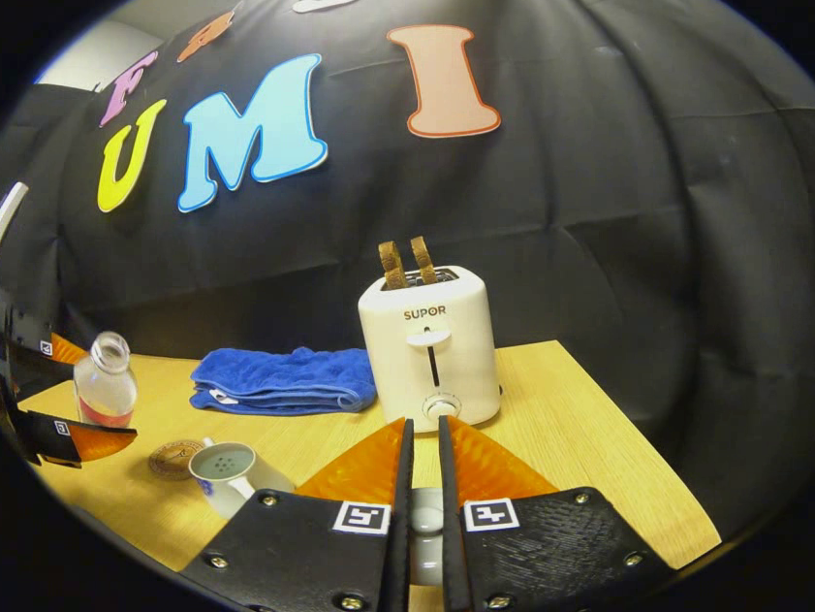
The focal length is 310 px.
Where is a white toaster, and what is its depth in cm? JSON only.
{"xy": [426, 328], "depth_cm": 25.8}
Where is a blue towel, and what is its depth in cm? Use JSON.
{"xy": [306, 381], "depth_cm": 37.2}
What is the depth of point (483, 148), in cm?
45.4
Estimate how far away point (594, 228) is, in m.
0.44
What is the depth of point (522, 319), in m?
0.49
